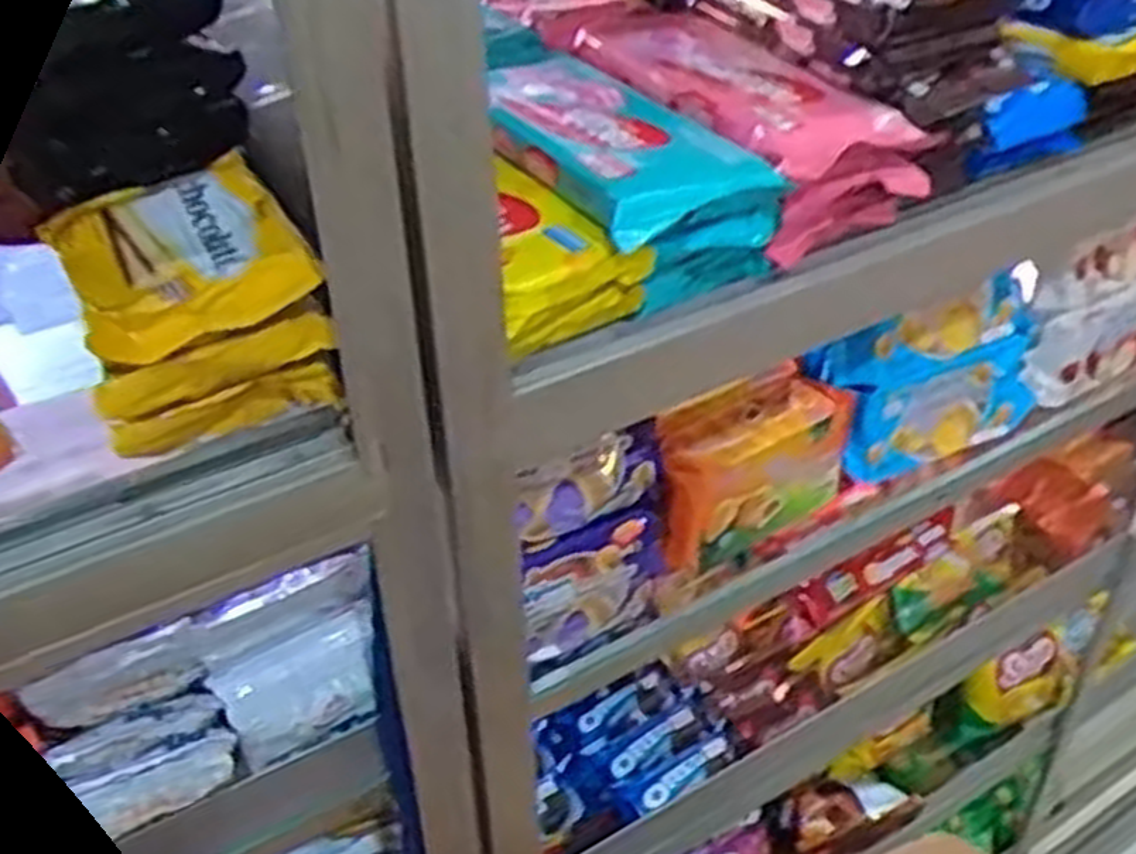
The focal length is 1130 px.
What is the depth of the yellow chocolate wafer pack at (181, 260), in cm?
50.4
